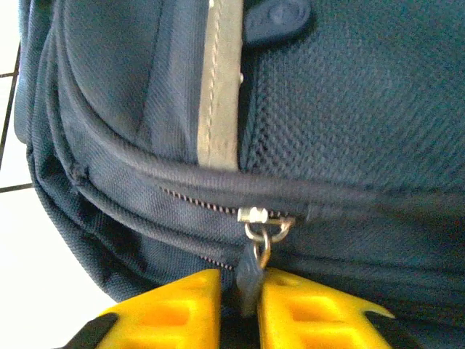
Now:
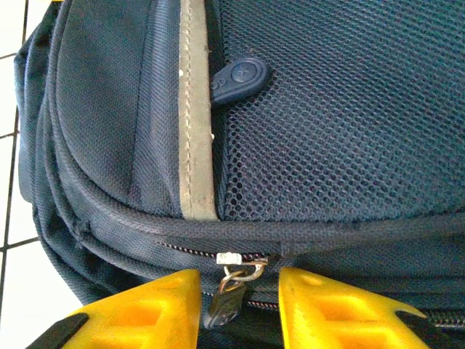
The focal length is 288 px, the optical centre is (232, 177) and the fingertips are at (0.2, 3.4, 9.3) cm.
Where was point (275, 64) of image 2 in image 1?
[320, 5]
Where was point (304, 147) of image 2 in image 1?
[345, 102]
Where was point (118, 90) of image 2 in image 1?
[135, 20]
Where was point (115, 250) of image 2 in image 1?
[113, 201]
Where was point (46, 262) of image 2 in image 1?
[38, 205]
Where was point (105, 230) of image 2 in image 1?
[105, 178]
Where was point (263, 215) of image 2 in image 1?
[292, 171]
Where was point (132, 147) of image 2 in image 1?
[146, 82]
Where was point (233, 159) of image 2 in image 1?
[262, 108]
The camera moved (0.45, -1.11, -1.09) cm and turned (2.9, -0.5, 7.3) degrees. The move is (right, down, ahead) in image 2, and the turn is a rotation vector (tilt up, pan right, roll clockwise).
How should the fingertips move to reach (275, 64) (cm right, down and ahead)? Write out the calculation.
Match in image 1: (320, 5)
Lens distortion: small
Corrected for the turn = (320, 5) rotated by (-2.9, 0.5, -7.3) degrees = (299, 14)
Disparity in y = 14 - 64 = -50 px
Pixels from centre = 14 - 177 = -163 px
Depth = (focal length × move down - pixels from centre × move ahead) / disparity = (288 × (-1.11) - (-163) × (-1.09)) / (-50) = (-319.68 - 177.67) / (-50) = -497.35 / (-50) = 9.9 cm
Right of the camera = (x - centre x) × depth / focal length = (275 - 232) × 9.9 / 288 = 1.5 cm
Down from the camera = (y - centre y) × depth / focal length = (64 - 177) × 9.9 / 288 = -3.9 cm
From the fingertips = (right, down, depth) - fingertips = (1.5, -3.9, 9.9) - (0.2, 3.4, 9.3) = (1.3, -7.3, 0.6) cm
Between the fingers? no
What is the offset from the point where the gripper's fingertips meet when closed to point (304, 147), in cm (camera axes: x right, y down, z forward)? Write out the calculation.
Match in image 1: (345, 102)
Lens distortion: small
Corrected for the turn = (345, 102) rotated by (-2.9, 0.5, -7.3) degrees = (337, 103)
Disparity in y = 103 - 147 = -44 px
Pixels from centre = 103 - 177 = -74 px
Depth = (focal length × move down - pixels from centre × move ahead) / disparity = (288 × (-1.11) - (-74) × (-1.09)) / (-44) = (-319.68 - 80.66) / (-44) = -400.34 / (-44) = 9.1 cm
Right of the camera = (x - centre x) × depth / focal length = (304 - 232) × 9.1 / 288 = 2.3 cm
Down from the camera = (y - centre y) × depth / focal length = (147 - 177) × 9.1 / 288 = -0.9 cm
From the fingertips = (right, down, depth) - fingertips = (2.3, -0.9, 9.1) - (0.2, 3.4, 9.3) = (2.1, -4.3, -0.2) cm
Between the fingers? no
